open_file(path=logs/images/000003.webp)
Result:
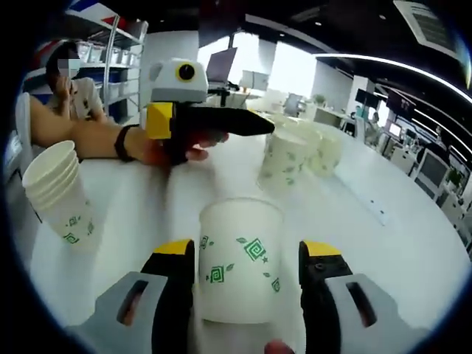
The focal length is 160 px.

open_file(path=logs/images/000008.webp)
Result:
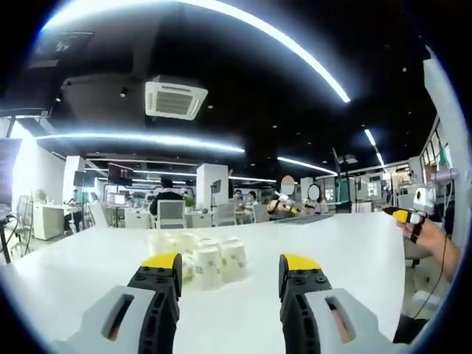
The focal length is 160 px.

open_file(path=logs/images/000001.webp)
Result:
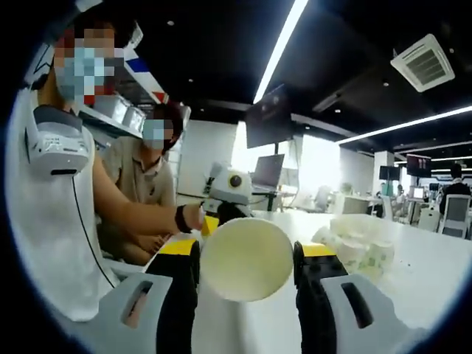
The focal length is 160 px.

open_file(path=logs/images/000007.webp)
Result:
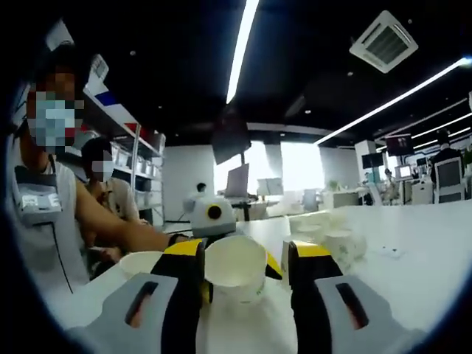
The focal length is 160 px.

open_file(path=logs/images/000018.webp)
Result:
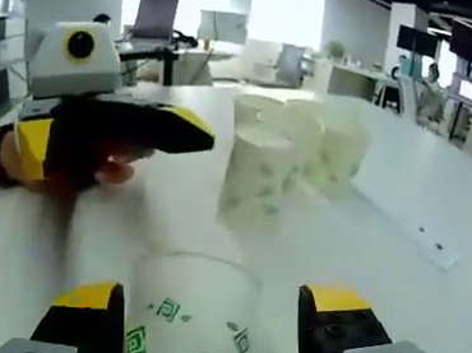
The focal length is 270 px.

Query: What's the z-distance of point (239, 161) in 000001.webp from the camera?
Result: Its depth is about 485.6 cm.
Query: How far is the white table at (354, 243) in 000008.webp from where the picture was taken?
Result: Roughly 45.2 cm.
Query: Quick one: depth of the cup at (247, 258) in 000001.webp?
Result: I'd say 9.6 cm.
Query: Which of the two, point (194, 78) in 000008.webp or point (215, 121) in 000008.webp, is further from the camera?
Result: Point (215, 121) in 000008.webp, it's more distant.
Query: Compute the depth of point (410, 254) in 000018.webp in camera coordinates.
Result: Roughly 23.6 cm.
